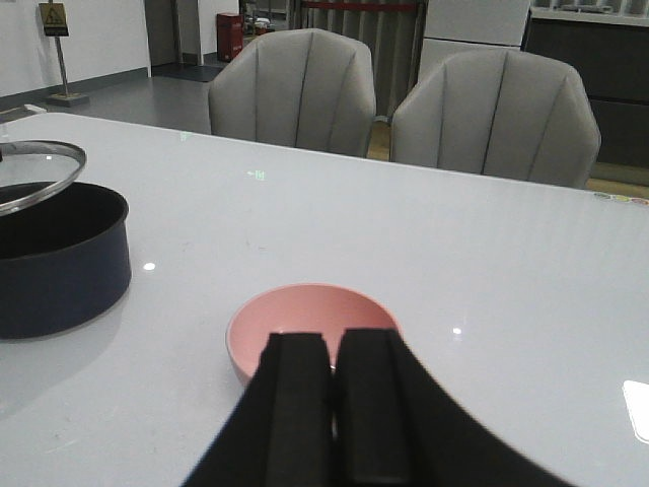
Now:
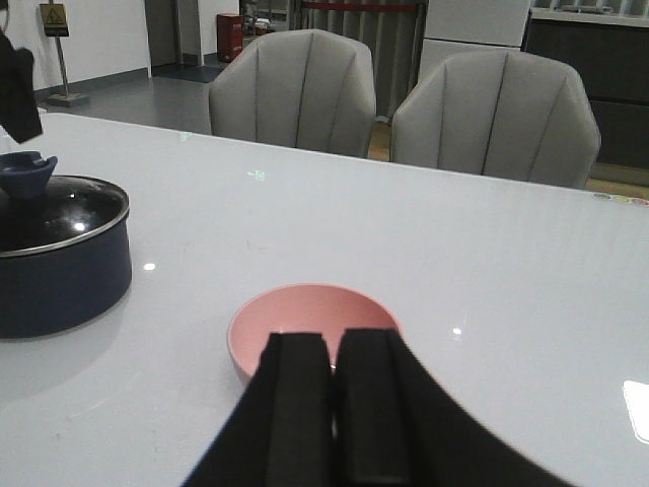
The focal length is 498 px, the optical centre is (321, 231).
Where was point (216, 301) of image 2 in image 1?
[215, 302]
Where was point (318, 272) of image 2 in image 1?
[318, 272]
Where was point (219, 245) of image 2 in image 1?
[218, 245]
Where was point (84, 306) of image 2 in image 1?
[83, 307]
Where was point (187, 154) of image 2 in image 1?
[186, 154]
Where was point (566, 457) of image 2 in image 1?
[566, 457]
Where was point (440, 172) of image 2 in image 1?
[440, 172]
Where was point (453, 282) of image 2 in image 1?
[453, 282]
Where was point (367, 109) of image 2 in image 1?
[367, 108]
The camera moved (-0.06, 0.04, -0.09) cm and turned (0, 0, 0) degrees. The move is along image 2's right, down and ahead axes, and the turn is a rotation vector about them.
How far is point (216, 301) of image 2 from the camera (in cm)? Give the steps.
In image 1: (215, 302)
Lens distortion: small
With the camera's turn undone = (215, 302) rotated by (0, 0, 0) degrees = (215, 302)
Parallax in x = 215 - 216 = -1 px, too small to triangulate
Estimated depth ~ 51.4 cm
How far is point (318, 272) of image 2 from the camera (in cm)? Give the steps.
In image 1: (318, 272)
Lens distortion: small
With the camera's turn undone = (318, 272) rotated by (0, 0, 0) degrees = (318, 272)
Parallax in x = 318 - 318 = 0 px, too small to triangulate
Estimated depth ~ 57.6 cm
